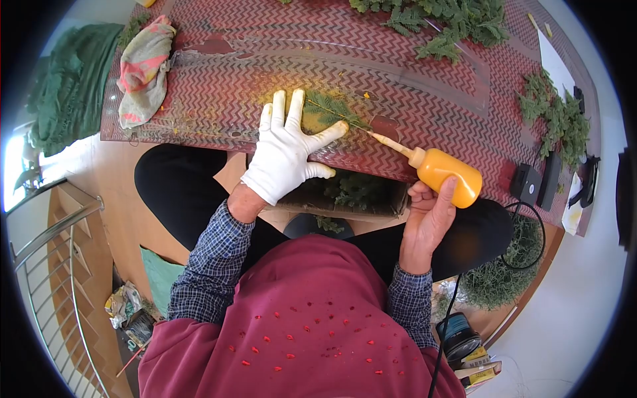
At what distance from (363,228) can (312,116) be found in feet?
1.819

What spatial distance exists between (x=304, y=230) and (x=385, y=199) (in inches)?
13.47

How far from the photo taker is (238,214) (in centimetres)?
25.7

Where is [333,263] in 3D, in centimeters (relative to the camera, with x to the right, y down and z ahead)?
(2.3, 10.8, 33.6)

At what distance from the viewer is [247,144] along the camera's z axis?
1.042ft

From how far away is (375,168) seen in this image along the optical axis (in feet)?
1.039

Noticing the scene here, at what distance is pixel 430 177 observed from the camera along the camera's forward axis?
0.839 feet

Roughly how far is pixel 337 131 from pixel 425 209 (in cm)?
18.1

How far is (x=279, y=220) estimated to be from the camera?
31.57 inches

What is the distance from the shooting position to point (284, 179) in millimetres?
266

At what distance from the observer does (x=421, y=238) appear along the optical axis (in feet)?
0.870

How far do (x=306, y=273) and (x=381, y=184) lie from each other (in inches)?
13.34

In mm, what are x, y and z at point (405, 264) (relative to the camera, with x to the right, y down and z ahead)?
(136, 104, 295)

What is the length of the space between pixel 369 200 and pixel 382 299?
0.274 meters

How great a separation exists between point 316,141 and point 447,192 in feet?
0.645

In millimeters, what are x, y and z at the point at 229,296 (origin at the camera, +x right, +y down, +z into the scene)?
(-154, 165, 295)

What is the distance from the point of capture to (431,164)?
24.9 cm

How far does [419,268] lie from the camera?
279 millimetres
